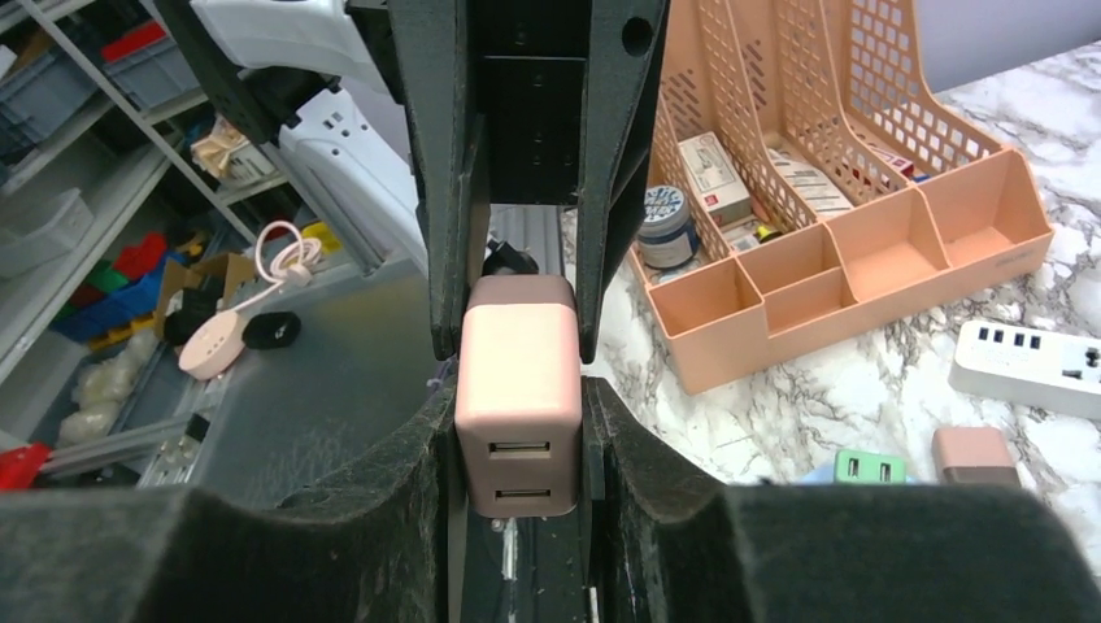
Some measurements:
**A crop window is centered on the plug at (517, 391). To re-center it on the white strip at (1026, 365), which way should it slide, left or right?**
right

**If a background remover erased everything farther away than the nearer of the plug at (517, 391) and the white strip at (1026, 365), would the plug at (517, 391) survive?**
yes

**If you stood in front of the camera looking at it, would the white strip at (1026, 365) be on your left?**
yes

